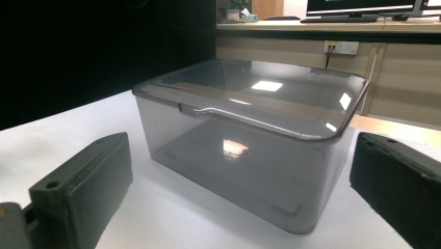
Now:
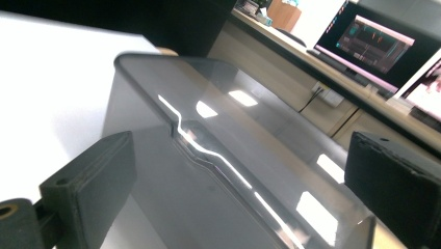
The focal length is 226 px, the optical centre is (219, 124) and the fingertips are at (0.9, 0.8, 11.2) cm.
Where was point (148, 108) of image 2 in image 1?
[164, 106]
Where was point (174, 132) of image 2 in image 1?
[181, 109]
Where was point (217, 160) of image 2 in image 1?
[212, 110]
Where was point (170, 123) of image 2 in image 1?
[178, 106]
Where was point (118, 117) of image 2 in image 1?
[156, 134]
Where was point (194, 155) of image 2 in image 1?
[195, 112]
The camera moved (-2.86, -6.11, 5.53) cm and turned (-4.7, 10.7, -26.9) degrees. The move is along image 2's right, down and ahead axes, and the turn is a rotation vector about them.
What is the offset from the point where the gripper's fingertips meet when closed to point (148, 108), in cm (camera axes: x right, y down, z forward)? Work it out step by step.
Same point in image 1: (164, 106)
Lens distortion: small
Without the rotation = (164, 106) rotated by (4.7, -10.7, 26.9) degrees = (137, 51)
Parallax in y = 51 - 108 = -57 px
Pixels from centre = 51 - 124 = -73 px
Depth = (focal length * move down - pixels from centre * move ahead) / parallax = (226 * (-6.11) - (-73) * 5.53) / (-57) = (-1380.86 - (-403.69)) / (-57) = -977.17 / (-57) = 17.1 cm
Right of the camera = (x - centre x) * depth / focal length = (148 - 219) * 17.1 / 226 = -5.4 cm
Down from the camera = (y - centre y) * depth / focal length = (108 - 124) * 17.1 / 226 = -1.2 cm
Offset = (right, down, depth) - fingertips = (-5.4, -1.2, 17.1) - (0.9, 0.8, 11.2) = (-6.3, -2.0, 5.9) cm
Between the fingers? no
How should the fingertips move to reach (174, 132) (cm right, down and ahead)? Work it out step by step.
Same point in image 1: (181, 109)
Lens distortion: small
Without the rotation = (181, 109) rotated by (4.7, -10.7, 26.9) degrees = (153, 63)
Parallax in y = 63 - 132 = -69 px
Pixels from centre = 63 - 124 = -61 px
Depth = (focal length * move down - pixels from centre * move ahead) / parallax = (226 * (-6.11) - (-61) * 5.53) / (-69) = (-1380.86 - (-337.33)) / (-69) = -1043.53 / (-69) = 15.1 cm
Right of the camera = (x - centre x) * depth / focal length = (174 - 219) * 15.1 / 226 = -3.0 cm
Down from the camera = (y - centre y) * depth / focal length = (132 - 124) * 15.1 / 226 = 0.5 cm
Offset = (right, down, depth) - fingertips = (-3.0, 0.5, 15.1) - (0.9, 0.8, 11.2) = (-3.9, -0.3, 3.9) cm
Between the fingers? no
